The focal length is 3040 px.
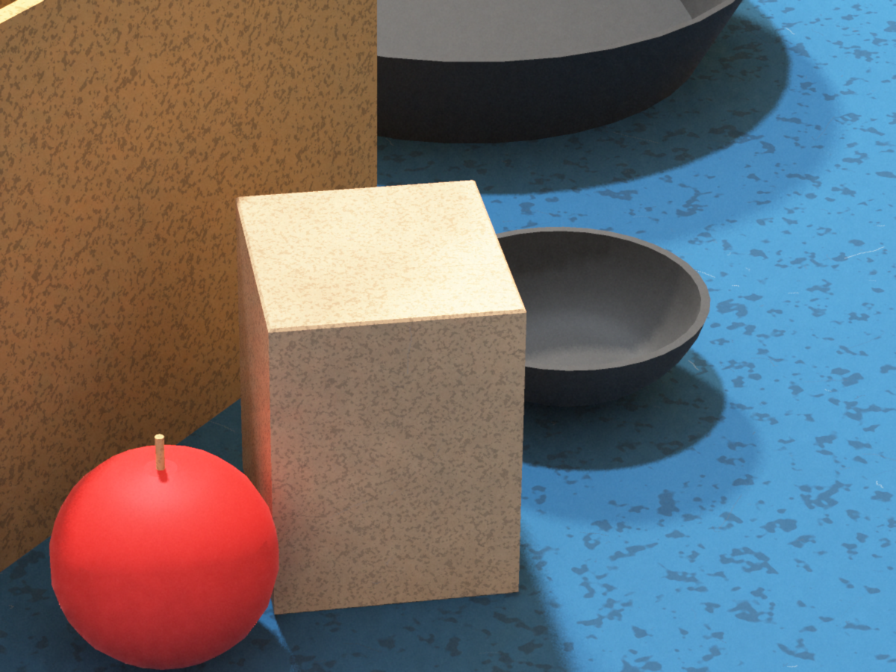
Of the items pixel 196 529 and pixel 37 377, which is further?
pixel 37 377

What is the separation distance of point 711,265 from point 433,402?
234 millimetres

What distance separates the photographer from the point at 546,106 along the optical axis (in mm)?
1120

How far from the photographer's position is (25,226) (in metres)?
0.853

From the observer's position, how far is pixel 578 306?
1015mm

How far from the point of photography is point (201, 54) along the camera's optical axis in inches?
35.52

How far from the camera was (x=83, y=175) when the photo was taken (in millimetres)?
869

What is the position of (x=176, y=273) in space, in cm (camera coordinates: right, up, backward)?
(-8.3, 1.9, -92.5)

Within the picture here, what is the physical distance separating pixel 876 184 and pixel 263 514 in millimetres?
356

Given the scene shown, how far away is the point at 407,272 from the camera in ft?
2.803

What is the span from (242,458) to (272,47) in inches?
5.03

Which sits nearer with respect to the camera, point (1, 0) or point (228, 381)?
point (228, 381)

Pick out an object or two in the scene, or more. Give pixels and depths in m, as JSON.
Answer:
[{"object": "bowl", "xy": [600, 312], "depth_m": 1.013}]

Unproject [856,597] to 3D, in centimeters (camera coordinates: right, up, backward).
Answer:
(11.9, -7.6, -88.6)

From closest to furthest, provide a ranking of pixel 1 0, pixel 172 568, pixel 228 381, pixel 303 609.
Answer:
pixel 172 568, pixel 303 609, pixel 228 381, pixel 1 0

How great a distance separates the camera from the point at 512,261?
3.330ft

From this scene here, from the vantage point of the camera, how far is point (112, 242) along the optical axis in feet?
2.924
